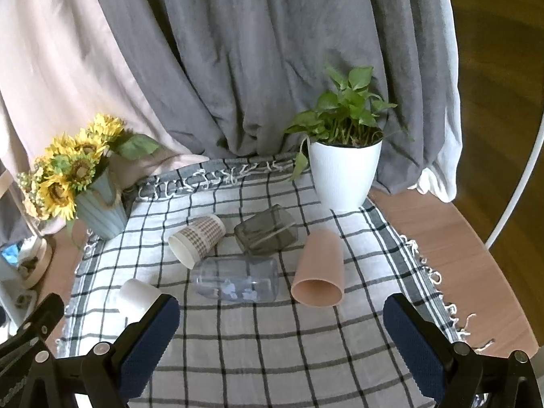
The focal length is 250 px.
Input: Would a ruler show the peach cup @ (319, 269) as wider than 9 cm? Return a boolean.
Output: false
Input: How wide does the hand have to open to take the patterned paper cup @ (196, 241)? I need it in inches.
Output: about 2.4 in
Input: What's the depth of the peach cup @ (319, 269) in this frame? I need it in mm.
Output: about 326 mm
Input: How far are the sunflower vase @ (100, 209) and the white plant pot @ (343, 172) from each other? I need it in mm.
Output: about 514 mm
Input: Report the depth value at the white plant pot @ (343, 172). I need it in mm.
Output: about 417 mm
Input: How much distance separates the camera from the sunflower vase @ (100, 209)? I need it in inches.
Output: about 17.6 in
